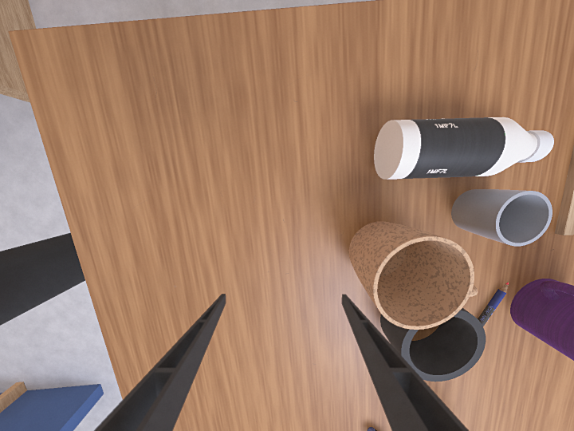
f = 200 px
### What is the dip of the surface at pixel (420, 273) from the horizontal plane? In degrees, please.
85°

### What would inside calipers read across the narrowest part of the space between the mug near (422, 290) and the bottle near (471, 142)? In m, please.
0.047m

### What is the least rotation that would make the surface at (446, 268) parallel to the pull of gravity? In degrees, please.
2°

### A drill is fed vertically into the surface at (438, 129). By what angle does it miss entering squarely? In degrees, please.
31°

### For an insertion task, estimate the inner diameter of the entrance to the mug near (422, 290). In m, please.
0.079m

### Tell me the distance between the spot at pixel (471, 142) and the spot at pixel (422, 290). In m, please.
0.147m

